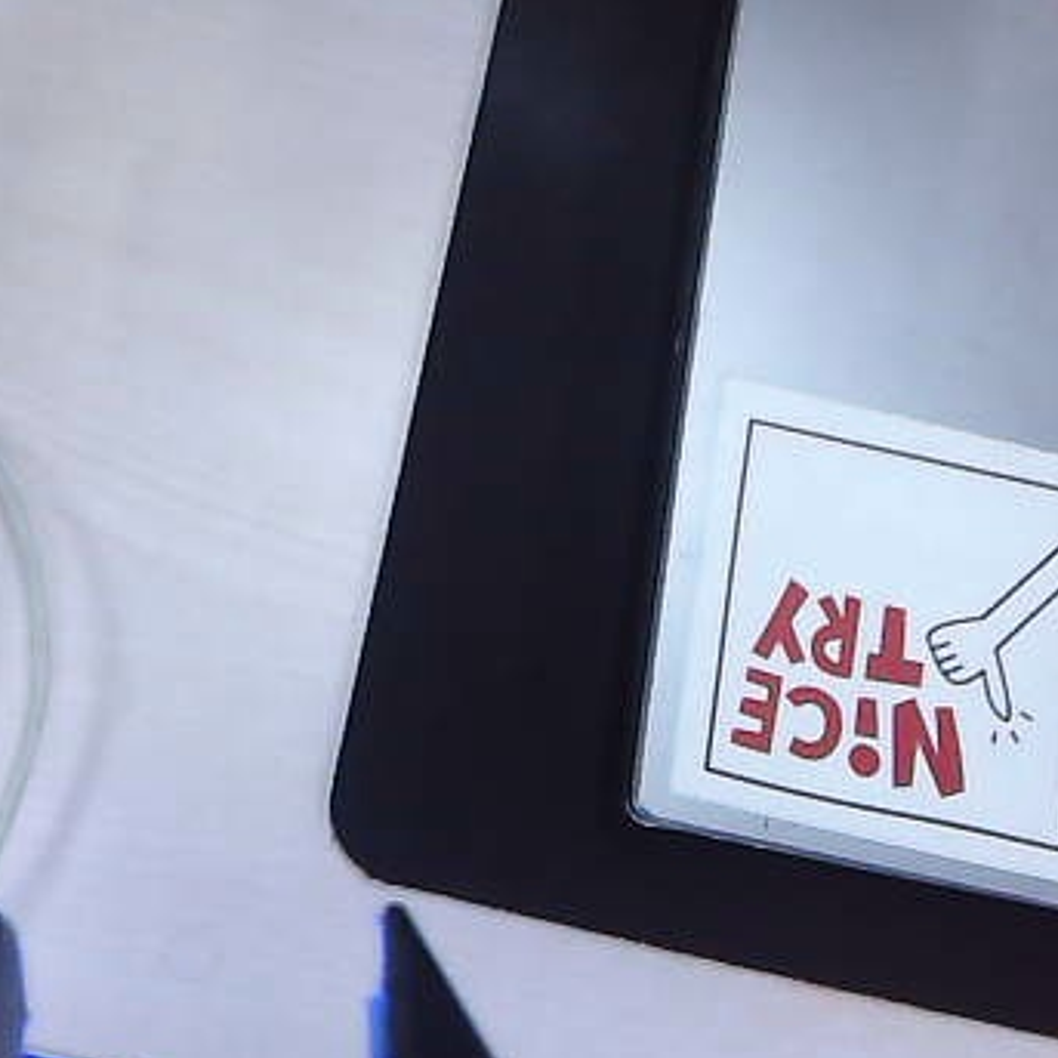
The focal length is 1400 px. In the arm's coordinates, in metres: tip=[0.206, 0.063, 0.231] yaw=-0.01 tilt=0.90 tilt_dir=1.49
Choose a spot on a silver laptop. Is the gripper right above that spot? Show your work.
Silver laptop: at (985, 609)
Going straight down, the gripper lands at: (213, 900)
Error right in the image ≈ 0.163 m
Error up in the image ≈ 0.064 m
Image right, in the arm's axes = (cos(yaw), sin(yaw)) = (cos(-0.01), sin(-0.01)) = (1.000, -0.010)
Image up, in the arm's axes = (-sin(yaw), cos(yaw)) = (0.010, 1.000)
Move = error right * image right + error up * image up = 0.163 * (1.000, -0.010) + 0.064 * (0.010, 1.000) = (0.164, 0.062) m
Target = tip + move = (0.206, 0.063) + (0.164, 0.062) = (0.370, 0.125) m
Length of the move = sqrt(0.164^2 + 0.062^2) = 0.175 m
Lined up (within 0.02 m)? 0.175 >= 0.02, so no
